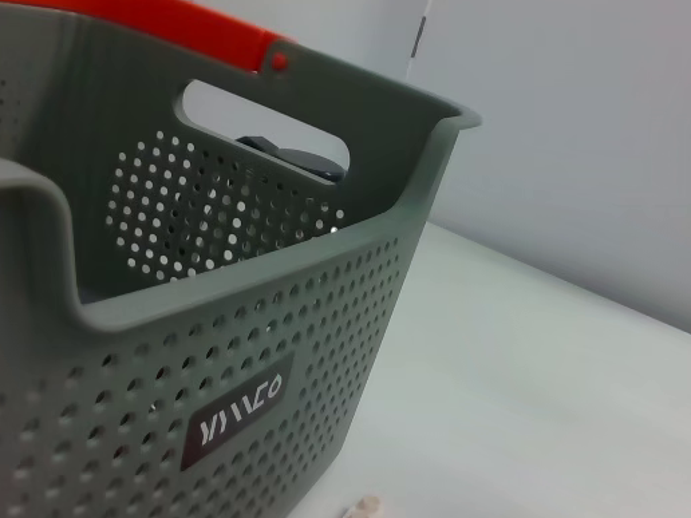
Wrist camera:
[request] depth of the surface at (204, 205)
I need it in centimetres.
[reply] Approx. 47 centimetres.
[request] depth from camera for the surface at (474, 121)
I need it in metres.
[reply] Approx. 0.35 metres.
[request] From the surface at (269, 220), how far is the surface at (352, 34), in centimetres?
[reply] Approx. 37 centimetres.
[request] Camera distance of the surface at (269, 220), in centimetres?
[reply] Approx. 45 centimetres.
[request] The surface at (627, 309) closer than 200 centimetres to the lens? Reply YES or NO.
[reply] YES.
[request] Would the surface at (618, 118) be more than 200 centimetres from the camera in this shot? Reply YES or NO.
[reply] NO.
